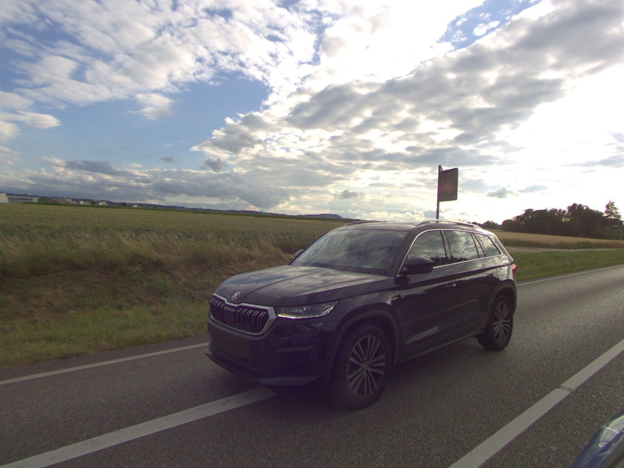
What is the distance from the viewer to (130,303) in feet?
27.2

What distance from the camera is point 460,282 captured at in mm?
4522

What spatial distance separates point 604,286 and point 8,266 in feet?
50.0

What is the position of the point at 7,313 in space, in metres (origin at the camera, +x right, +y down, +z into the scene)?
(-5.49, 1.39, 6.96)

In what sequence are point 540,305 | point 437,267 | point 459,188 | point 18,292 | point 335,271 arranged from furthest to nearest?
point 459,188
point 540,305
point 18,292
point 437,267
point 335,271

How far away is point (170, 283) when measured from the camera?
9472mm

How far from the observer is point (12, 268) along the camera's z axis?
791 centimetres

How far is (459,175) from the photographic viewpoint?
12702 millimetres

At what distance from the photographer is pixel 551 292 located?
10.5 metres

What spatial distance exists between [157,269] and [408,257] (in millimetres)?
7544

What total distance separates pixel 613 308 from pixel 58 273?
11664 mm

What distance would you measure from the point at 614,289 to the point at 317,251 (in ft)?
35.1

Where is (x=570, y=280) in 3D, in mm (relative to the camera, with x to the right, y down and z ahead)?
(8707, 1495, 13714)

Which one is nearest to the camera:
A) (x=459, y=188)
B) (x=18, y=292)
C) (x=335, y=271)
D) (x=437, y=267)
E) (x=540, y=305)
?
(x=335, y=271)

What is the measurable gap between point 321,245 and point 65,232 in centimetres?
1150

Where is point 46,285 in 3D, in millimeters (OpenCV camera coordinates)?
(-5509, 1033, 8005)

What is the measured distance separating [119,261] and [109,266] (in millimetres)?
267

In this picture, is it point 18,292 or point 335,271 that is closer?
point 335,271

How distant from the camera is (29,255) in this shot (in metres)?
8.20

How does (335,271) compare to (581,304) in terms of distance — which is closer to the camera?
(335,271)

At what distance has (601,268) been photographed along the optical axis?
60.6 ft

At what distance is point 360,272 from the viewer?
3742 millimetres

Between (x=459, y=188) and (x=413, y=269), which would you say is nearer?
(x=413, y=269)
